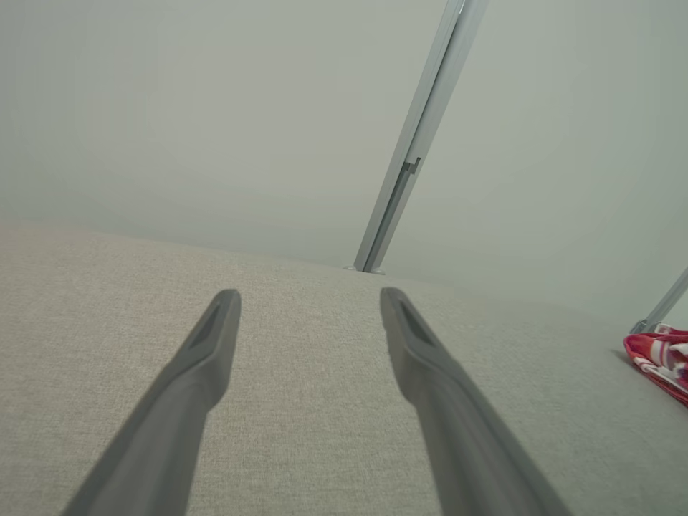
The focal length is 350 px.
Input: Give me the depth of pixel (587, 494). Give it in metres.
Output: Approx. 0.251 m.
Input: am i right that pixel (93, 443) is further from camera than pixel (94, 97)
Write 1 for yes and 0 for no.
Output: 0
Input: ok so pixel (238, 181) and pixel (497, 233), which one is further away from the camera in this shot
Output: Pixel (497, 233).
Input: pixel (359, 364) further from lens than pixel (221, 317)
Write 1 for yes and 0 for no.
Output: 1
Input: In three-dimensional space, how far apart are pixel (238, 181) and pixel (93, 443)? Give it in metres.
Output: Approx. 0.516 m.
Input: What's the 3D distance pixel (359, 364) to pixel (497, 233)? Give it in metres.
Output: Approx. 0.664 m.
